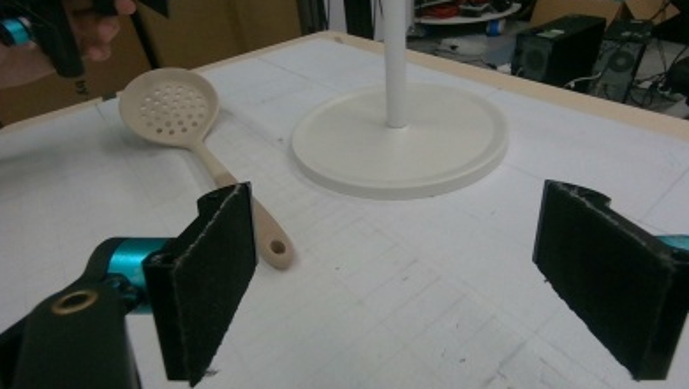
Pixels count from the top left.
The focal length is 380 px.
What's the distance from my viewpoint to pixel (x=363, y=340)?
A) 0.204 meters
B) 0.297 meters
A)
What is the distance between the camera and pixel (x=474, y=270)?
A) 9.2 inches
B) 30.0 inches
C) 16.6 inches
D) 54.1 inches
A)
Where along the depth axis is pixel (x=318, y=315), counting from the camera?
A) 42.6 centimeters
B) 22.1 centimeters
B)
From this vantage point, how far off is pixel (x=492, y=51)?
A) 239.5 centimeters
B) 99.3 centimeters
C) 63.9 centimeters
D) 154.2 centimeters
A)
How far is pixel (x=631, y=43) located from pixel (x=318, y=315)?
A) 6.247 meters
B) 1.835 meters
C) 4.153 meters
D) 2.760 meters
B)
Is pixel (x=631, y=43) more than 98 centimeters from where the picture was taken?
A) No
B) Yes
B)
